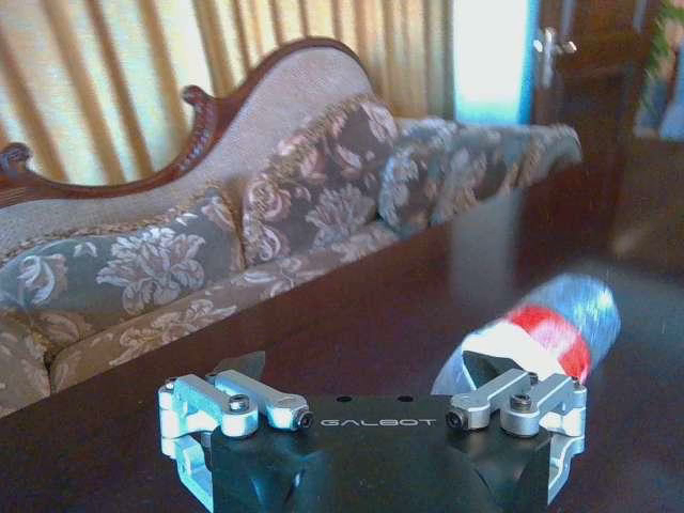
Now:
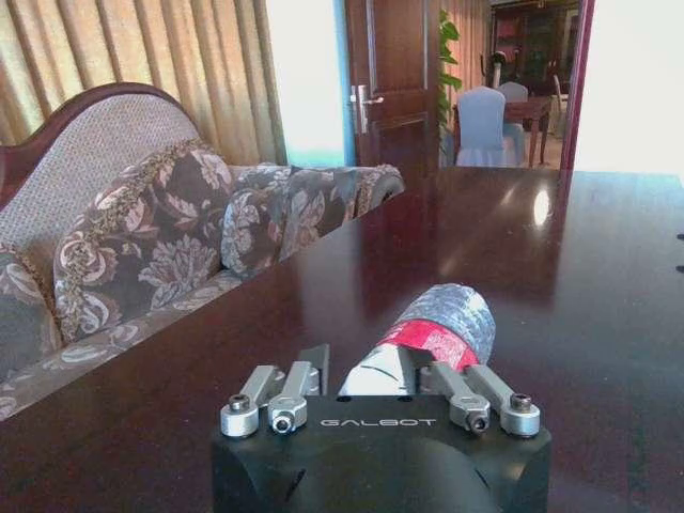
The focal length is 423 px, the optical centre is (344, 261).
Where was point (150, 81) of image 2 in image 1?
[332, 34]
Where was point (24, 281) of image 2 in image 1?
[222, 211]
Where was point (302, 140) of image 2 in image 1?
[475, 89]
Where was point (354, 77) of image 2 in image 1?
[543, 19]
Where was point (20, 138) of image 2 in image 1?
[227, 90]
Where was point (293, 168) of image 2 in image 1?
[458, 124]
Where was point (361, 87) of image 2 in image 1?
[550, 30]
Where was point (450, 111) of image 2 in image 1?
[667, 55]
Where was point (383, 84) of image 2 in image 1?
[578, 26]
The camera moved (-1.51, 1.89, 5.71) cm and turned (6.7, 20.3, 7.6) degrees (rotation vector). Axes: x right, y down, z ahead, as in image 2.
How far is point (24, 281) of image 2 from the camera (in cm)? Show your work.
Same point in image 1: (222, 211)
Lens distortion: small
With the camera's turn undone = (222, 211) rotated by (-6.7, -20.3, -7.6) degrees = (30, 287)
Disparity in x = 30 - 24 = 6 px, too small to triangulate
Estimated depth ≈ 111.0 cm
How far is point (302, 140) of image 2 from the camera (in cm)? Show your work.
Same point in image 1: (475, 89)
Lens distortion: small
With the camera's turn undone = (475, 89) rotated by (-6.7, -20.3, -7.6) degrees = (301, 144)
Disparity in y = 144 - 140 = 4 px, too small to triangulate
Estimated depth ≈ 242.4 cm
